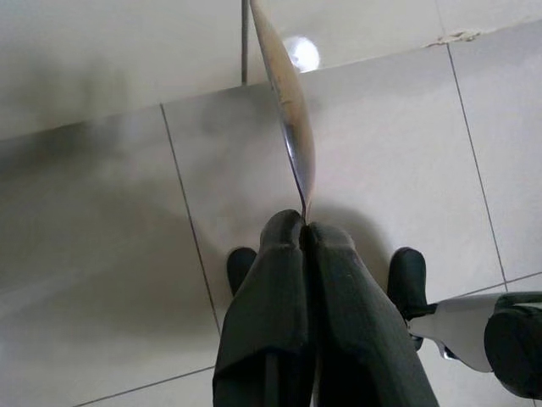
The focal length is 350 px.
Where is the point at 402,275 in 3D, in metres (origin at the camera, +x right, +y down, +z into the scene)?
(0.254, 0.140, 0.670)

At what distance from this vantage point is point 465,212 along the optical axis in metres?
0.705

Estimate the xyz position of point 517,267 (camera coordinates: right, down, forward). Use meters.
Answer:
(0.515, 0.133, 0.715)

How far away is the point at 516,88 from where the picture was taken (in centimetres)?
71.1

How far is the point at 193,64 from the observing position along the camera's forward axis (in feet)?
1.454

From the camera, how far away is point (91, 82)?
414mm

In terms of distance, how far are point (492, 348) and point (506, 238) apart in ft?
1.435

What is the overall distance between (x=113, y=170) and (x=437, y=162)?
2.103 ft

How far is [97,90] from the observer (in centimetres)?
44.2

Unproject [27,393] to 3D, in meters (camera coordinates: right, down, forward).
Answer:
(-0.457, 0.352, 0.635)

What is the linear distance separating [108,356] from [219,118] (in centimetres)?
49.5

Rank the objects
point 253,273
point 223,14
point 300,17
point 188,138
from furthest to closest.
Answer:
point 188,138
point 300,17
point 223,14
point 253,273

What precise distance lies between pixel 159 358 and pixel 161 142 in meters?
0.409

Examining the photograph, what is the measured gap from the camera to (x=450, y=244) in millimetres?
703

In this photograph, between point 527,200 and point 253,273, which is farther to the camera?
point 527,200

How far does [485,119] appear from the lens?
0.707m

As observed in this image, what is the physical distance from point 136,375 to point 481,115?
859 millimetres

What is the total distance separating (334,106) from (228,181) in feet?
0.837

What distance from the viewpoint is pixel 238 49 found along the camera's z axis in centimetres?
42.8

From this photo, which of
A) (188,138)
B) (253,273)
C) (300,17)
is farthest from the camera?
(188,138)

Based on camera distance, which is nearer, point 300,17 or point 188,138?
point 300,17

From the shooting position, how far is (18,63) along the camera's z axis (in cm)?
33.2

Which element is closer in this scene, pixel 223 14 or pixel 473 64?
pixel 223 14
